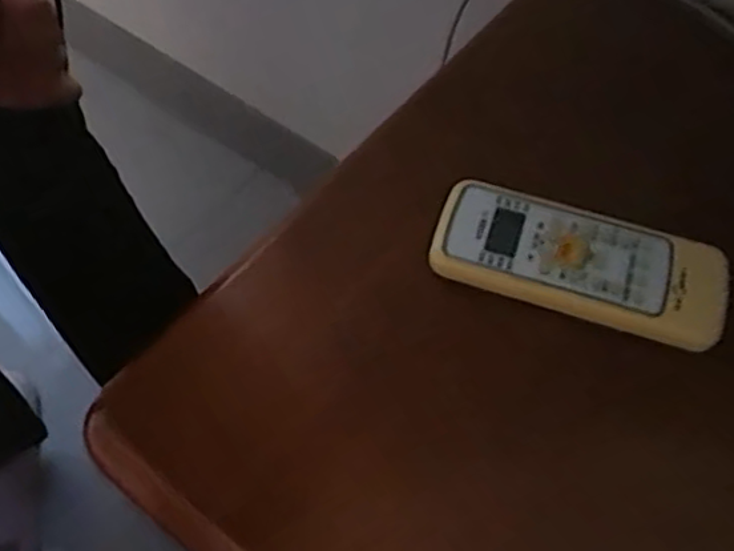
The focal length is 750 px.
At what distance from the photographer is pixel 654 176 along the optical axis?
57.7 cm

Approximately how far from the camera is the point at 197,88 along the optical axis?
1.077 metres

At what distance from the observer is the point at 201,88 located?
1.076m

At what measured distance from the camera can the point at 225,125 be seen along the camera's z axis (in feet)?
3.550

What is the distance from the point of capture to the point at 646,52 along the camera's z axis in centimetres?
51.5

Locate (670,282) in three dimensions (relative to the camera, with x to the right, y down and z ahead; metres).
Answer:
(0.137, 0.003, 0.340)

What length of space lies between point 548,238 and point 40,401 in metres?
0.699

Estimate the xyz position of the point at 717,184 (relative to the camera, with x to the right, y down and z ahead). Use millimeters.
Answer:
(243, -63, 521)

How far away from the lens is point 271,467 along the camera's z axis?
0.528 metres

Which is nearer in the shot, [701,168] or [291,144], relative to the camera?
[701,168]

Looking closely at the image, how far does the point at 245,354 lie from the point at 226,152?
2.048ft

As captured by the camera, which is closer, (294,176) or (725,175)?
(725,175)

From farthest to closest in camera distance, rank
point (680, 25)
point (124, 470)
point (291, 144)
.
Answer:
point (291, 144) → point (680, 25) → point (124, 470)

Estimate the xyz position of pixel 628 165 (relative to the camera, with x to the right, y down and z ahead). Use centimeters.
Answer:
(21.0, -8.8, 60.3)

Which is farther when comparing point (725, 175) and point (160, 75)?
point (160, 75)

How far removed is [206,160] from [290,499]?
2.226 ft

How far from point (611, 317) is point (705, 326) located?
0.129 ft

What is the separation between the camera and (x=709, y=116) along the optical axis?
0.493 m

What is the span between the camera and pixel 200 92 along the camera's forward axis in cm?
107.7

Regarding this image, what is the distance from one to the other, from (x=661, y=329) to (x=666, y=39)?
244 millimetres

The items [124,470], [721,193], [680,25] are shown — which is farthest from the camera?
[721,193]

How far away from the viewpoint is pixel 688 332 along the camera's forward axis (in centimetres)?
33.1

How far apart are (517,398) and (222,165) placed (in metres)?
0.741
